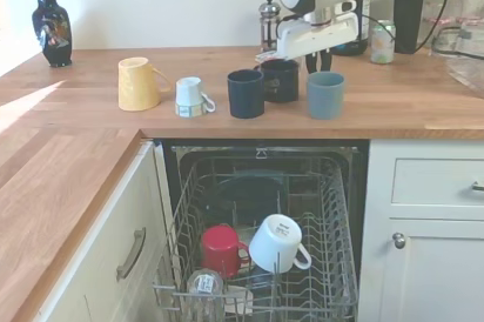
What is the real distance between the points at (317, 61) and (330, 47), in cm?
4.4
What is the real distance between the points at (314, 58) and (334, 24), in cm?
8.8
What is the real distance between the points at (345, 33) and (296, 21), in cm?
12.9
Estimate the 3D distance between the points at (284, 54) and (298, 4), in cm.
18.3
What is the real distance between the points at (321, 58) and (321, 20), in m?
0.12
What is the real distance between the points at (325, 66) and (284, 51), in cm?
12.8
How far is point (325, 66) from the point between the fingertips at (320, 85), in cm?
5.3
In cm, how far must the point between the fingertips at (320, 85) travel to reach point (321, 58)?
6.9
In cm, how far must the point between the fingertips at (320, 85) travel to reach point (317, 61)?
7.0
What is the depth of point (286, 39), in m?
1.03
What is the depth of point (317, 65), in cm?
109.5
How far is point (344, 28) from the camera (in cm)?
107.3
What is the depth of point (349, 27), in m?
1.08
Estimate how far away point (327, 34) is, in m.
1.06
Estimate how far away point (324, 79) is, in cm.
111.9
